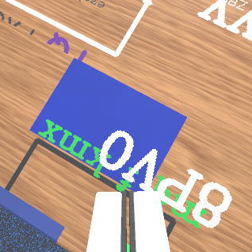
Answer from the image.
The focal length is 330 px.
Operator: I'd like the distance from the camera to the surface at (237,136).
Robot: About 20.2 cm.
Operator: how far away is the surface at (72,2) from the surface at (237,136)
Robot: About 14.2 cm.
Operator: How far does the camera sit from the surface at (158,186)?
Robot: About 20.2 cm.
Operator: What is the true 3D distance from the surface at (88,60) to the surface at (158,186)?
Robot: About 9.3 cm.
